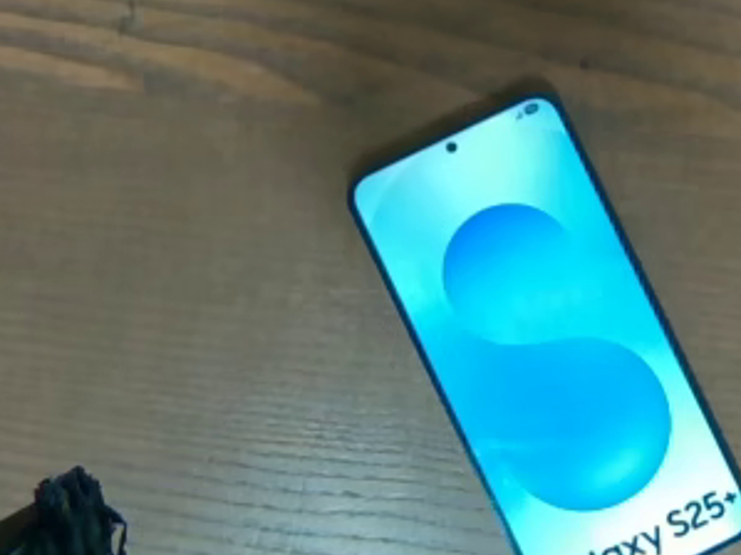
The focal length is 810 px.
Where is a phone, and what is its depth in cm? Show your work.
Pixel: (479, 206)
Endpoints: (446, 403), (655, 302)
Apparent size = √((655 - 446)² + (403 - 302)²) = 232 px
Actual size ≈ 7.4 cm
Distance = focal length · actual size / apparent size = 810 · 7.4 / 232 = 25.8 cm
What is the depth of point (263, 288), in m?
0.264
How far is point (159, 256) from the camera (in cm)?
26.4
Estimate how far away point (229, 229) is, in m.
0.265
